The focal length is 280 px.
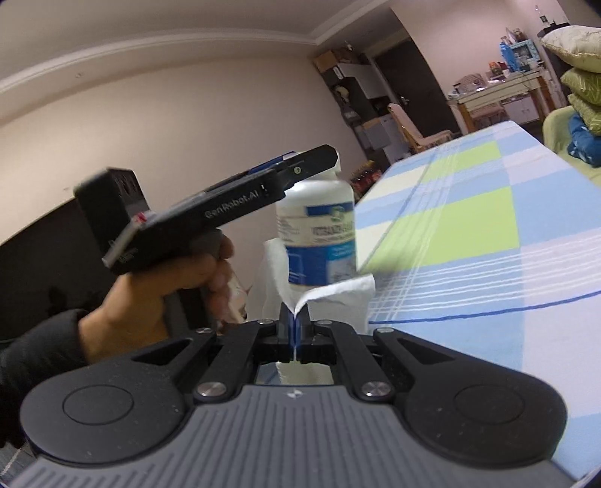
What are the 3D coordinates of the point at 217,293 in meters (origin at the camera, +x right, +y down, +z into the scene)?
(-0.067, 0.044, 0.235)

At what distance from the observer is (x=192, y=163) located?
95.80 inches

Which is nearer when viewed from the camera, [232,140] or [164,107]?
[164,107]

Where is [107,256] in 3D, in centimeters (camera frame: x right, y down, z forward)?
(-14.5, 1.0, 18.2)

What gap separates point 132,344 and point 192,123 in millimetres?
2778

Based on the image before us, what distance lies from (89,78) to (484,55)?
4.935 metres

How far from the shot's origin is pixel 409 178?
2.014 feet

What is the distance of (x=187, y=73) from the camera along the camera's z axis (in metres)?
2.539

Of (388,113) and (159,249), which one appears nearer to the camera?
(159,249)

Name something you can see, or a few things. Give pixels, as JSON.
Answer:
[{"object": "crumpled white paper tissue", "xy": [338, 297]}]

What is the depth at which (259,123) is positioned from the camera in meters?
3.125

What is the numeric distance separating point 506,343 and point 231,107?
129.89 inches

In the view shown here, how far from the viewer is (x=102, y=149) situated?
6.060 ft

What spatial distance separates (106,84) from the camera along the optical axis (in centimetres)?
188.3

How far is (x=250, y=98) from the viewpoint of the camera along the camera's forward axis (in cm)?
310.2

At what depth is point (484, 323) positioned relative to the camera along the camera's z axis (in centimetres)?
15.2

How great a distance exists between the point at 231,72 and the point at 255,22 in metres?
0.898

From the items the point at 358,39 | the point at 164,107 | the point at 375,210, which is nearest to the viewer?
the point at 375,210
